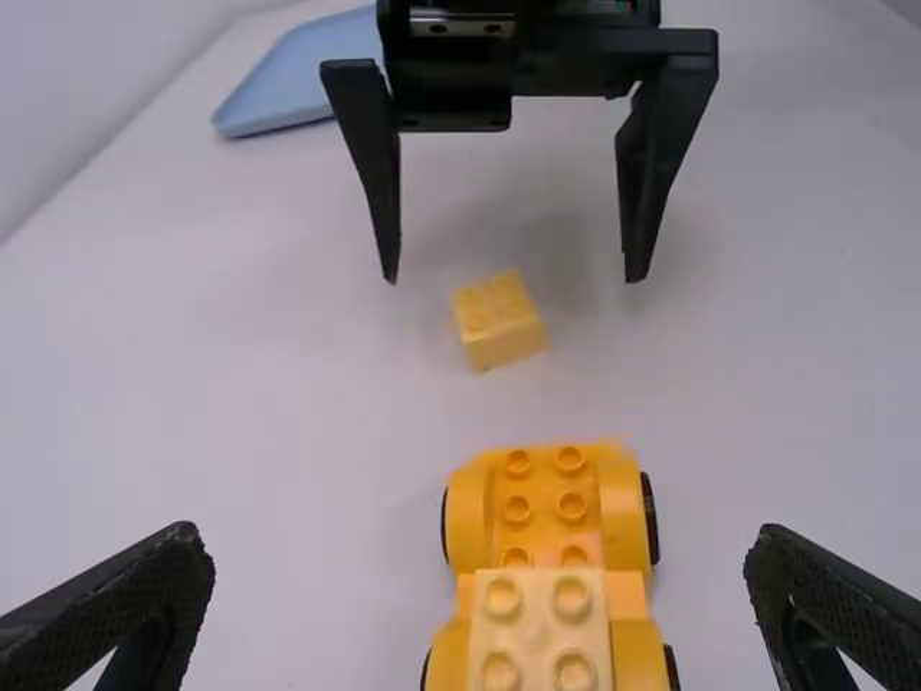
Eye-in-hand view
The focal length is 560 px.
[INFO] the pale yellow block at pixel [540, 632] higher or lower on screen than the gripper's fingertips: lower
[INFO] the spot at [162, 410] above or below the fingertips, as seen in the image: above
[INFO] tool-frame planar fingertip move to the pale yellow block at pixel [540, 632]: 1.5 centimetres to the right, then 4.1 centimetres down
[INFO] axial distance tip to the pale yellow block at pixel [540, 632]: 1.6 centimetres
